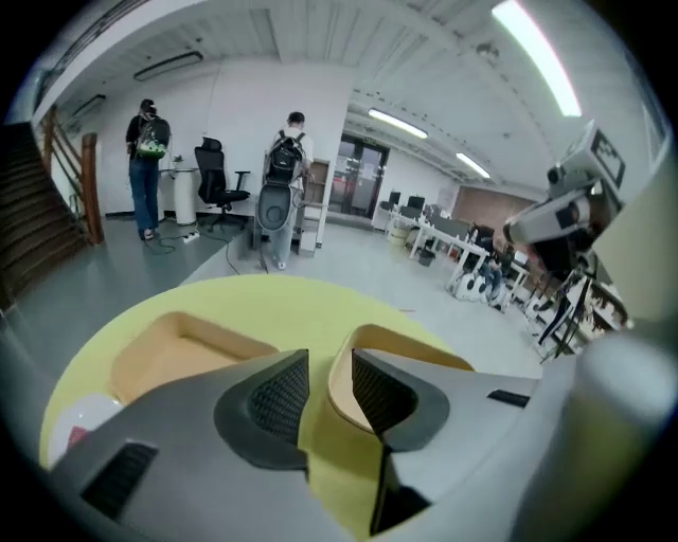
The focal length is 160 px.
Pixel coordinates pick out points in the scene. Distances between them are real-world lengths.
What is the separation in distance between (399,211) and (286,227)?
3.102m

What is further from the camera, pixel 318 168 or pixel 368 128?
pixel 368 128

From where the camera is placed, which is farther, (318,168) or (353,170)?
(353,170)

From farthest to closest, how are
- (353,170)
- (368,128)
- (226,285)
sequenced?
(353,170), (368,128), (226,285)

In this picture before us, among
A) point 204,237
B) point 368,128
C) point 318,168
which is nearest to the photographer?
point 204,237

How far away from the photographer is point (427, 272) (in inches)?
105.34

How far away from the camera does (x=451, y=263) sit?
364.5cm

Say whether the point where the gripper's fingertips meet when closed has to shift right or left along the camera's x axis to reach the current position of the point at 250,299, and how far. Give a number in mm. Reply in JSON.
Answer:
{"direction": "left", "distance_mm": 157}

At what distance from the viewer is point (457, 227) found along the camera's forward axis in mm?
2103

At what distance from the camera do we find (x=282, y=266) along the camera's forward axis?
5.788ft

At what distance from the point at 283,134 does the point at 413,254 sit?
3043 mm

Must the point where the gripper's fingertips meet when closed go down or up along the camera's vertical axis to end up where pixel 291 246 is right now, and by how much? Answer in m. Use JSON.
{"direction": "up", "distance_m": 0.439}

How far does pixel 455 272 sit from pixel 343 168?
13.008ft

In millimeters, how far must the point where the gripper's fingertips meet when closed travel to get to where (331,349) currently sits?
118

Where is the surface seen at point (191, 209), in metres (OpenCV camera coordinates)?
(-1.934, -0.830, 1.625)

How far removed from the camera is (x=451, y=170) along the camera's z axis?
3.949 m

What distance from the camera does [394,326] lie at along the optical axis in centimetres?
28.2

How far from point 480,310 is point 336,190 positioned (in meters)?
4.476

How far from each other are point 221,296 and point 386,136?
504.4cm

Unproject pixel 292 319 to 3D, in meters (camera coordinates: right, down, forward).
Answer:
(-0.068, 0.079, 0.246)

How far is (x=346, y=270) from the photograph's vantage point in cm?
212.0

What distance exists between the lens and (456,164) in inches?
131.65

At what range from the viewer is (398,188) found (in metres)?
4.433

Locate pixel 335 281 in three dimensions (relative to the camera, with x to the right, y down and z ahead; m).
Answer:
(0.000, 0.120, 1.825)

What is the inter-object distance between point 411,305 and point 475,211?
479.6 cm

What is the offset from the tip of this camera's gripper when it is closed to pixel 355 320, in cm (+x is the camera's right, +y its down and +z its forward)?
(2.8, 3.6, 16.9)

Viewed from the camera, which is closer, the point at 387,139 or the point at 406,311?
the point at 406,311
